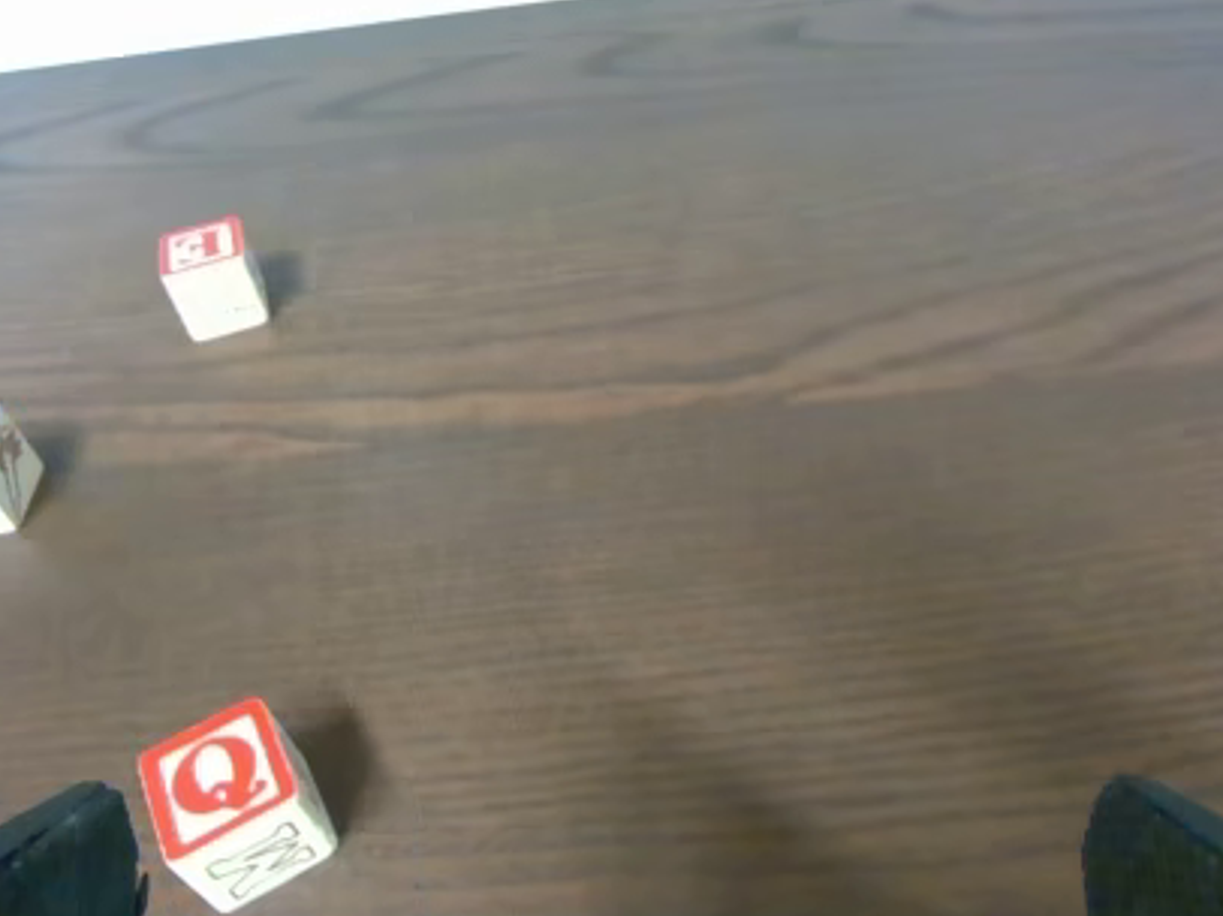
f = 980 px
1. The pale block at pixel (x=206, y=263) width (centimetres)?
3.2 centimetres
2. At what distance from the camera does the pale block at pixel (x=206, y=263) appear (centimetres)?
35.0 centimetres
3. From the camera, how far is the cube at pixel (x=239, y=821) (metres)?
0.206 metres
